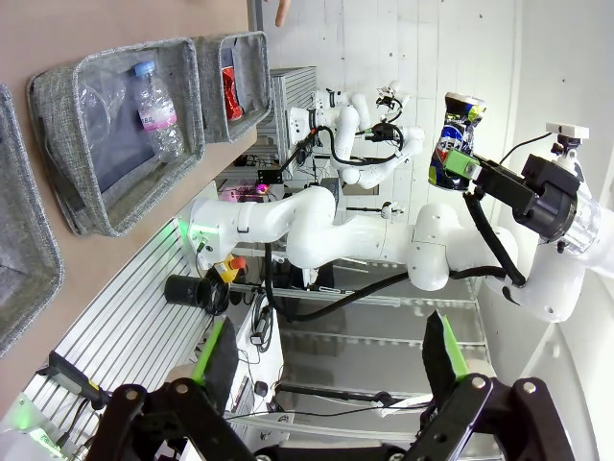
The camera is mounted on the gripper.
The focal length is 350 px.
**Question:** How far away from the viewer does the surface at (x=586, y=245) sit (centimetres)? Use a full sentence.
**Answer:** From the lens, the surface at (x=586, y=245) is about 34.4 cm away.

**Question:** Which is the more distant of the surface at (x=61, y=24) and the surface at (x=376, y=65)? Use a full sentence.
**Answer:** Comparing the surface at (x=61, y=24) with the surface at (x=376, y=65), the object at greater depth is the surface at (x=376, y=65).

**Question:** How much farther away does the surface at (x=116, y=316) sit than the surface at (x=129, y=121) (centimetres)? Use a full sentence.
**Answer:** From the camera, the surface at (x=116, y=316) is more distant than the surface at (x=129, y=121) by 18.7 cm.

